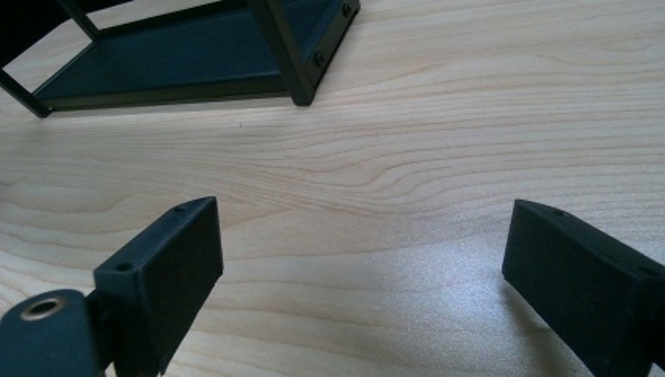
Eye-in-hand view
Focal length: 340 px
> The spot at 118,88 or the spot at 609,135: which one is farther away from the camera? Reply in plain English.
Of the spot at 118,88 and the spot at 609,135, the camera is farther from the spot at 118,88.
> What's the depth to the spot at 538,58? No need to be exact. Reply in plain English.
The camera is separated from the spot at 538,58 by 117 mm.
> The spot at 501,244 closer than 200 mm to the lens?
Yes.
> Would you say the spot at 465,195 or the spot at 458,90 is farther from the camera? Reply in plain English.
Of the spot at 465,195 and the spot at 458,90, the one farther from the camera is the spot at 458,90.
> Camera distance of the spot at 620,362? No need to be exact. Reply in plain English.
Measured from the camera, the spot at 620,362 is 49 mm away.
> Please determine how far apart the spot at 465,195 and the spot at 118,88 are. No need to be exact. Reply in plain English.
The straight-line distance between the spot at 465,195 and the spot at 118,88 is 184 mm.
